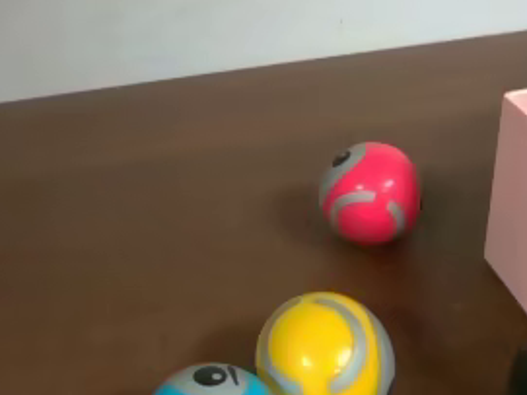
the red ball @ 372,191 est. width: 5 cm
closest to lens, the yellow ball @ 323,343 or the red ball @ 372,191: The yellow ball
